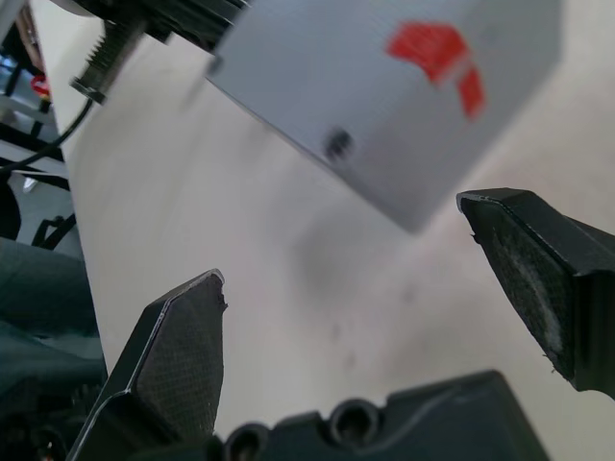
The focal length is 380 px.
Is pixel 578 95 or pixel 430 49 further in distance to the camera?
pixel 578 95

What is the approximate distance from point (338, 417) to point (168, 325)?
41 millimetres

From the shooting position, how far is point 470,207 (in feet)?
0.301

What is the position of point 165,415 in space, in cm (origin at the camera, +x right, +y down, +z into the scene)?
(-2.6, 3.5, 6.9)

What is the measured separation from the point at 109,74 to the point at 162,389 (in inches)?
6.69

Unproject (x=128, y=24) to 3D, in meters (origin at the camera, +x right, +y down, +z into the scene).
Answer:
(-0.082, -0.092, 0.171)

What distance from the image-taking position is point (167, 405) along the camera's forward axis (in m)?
0.070

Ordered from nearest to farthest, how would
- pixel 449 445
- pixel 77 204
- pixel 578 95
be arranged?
pixel 449 445 < pixel 578 95 < pixel 77 204

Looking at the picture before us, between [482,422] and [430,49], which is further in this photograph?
[430,49]

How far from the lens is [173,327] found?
7.8 centimetres

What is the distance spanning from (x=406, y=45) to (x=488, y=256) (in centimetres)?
5.2

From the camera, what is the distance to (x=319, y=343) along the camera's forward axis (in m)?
0.120

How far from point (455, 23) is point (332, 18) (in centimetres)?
2.7

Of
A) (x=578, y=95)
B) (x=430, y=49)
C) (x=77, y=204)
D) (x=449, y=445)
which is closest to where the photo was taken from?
(x=449, y=445)

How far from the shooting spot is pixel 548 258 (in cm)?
6.6

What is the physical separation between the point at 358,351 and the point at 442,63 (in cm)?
8.2

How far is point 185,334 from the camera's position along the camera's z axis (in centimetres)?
8.1

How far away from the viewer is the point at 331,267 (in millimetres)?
130

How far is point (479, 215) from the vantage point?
0.089 metres

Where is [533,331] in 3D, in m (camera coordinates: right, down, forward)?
(0.048, 0.022, 0.079)

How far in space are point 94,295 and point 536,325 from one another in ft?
0.582

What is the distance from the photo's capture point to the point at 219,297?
11.1 cm

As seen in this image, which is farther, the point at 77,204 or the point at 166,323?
the point at 77,204
